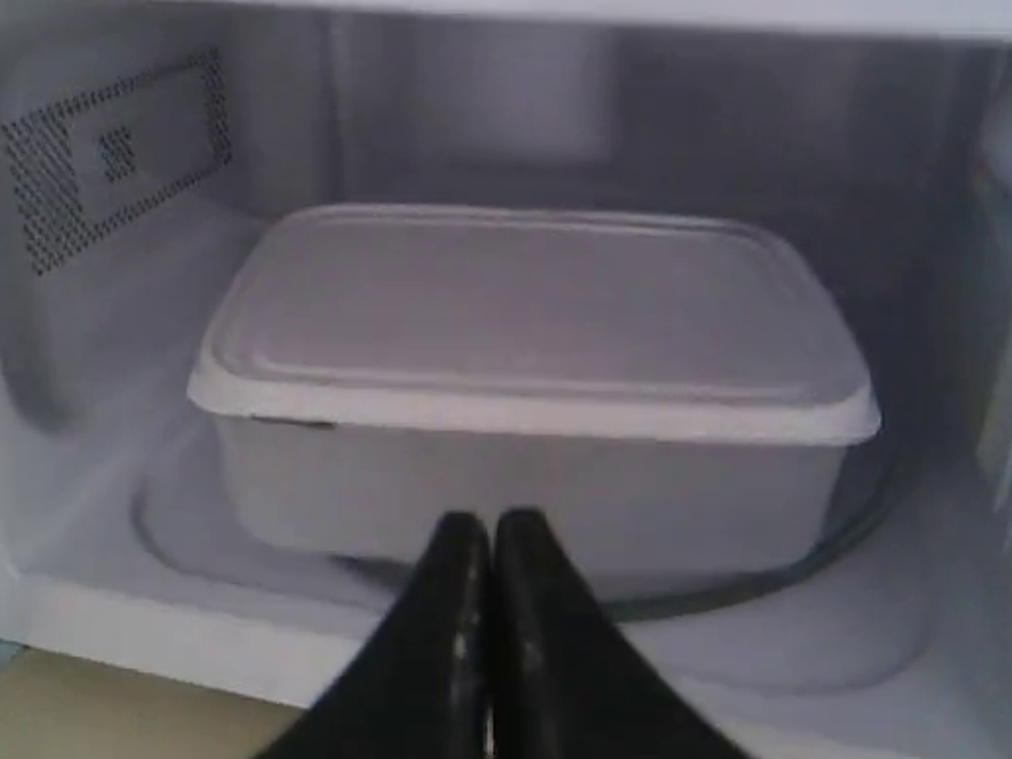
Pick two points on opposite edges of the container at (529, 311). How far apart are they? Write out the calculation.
Actual size ≈ 18.0 cm
Opposite edges: (189, 382), (878, 421)
Apparent size = √((878 - 189)² + (421 - 382)²) = 690 px
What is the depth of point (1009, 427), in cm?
26.3
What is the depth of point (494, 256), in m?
0.335
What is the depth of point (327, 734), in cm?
7.1
